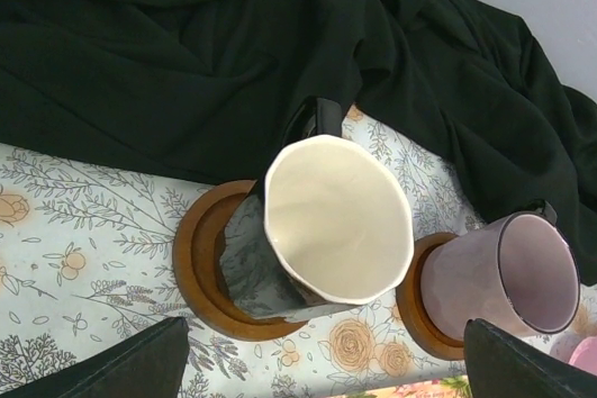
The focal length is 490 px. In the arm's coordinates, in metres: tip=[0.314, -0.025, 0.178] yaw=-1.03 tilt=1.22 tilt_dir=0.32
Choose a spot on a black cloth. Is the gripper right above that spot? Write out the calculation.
Black cloth: at (144, 82)
Going straight down, the gripper lands at: (185, 368)
Offset right in the image ≈ -0.046 m
Offset up in the image ≈ 0.166 m
Image right, in the arm's axes = (cos(yaw), sin(yaw)) = (cos(-1.03), sin(-1.03)) = (0.515, -0.857)
Image up, in the arm's axes = (-sin(yaw), cos(yaw)) = (0.857, 0.515)
Move = offset right × image right + offset up × image up = -0.046 × (0.515, -0.857) + 0.166 × (0.857, 0.515) = (0.119, 0.125) m
Target = tip + move = (0.314, -0.025) + (0.119, 0.125) = (0.433, 0.100) m
Distance to move = √(0.119² + 0.125²) = 0.173 m
Lined up (within 0.02 m)? 0.173 ≥ 0.02, so no
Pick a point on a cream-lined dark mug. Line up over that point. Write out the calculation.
Cream-lined dark mug: at (319, 240)
Going straight down, the gripper lands at: (185, 368)
Offset right in the image ≈ 0.066 m
Offset up in the image ≈ 0.081 m
Image right, in the arm's axes = (cos(yaw), sin(yaw)) = (cos(-1.03), sin(-1.03)) = (0.515, -0.857)
Image up, in the arm's axes = (-sin(yaw), cos(yaw)) = (0.857, 0.515)
Move = offset right × image right + offset up × image up = 0.066 × (0.515, -0.857) + 0.081 × (0.857, 0.515) = (0.103, -0.015) m
Target = tip + move = (0.314, -0.025) + (0.103, -0.015) = (0.417, -0.040) m
Distance to move = √(0.103² + (-0.015)²) = 0.104 m
Lined up to begin with (within 0.02 m)? 0.104 ≥ 0.02, so no
